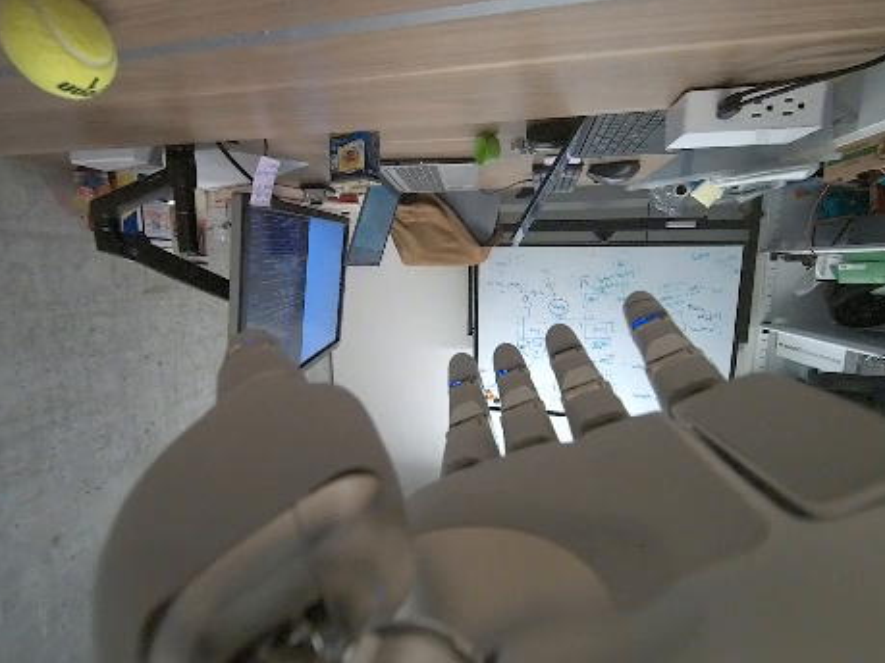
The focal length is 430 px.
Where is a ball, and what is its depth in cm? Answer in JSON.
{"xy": [58, 39], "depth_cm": 29.7}
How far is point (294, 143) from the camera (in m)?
0.805
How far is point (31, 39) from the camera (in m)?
0.292
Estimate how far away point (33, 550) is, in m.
1.034
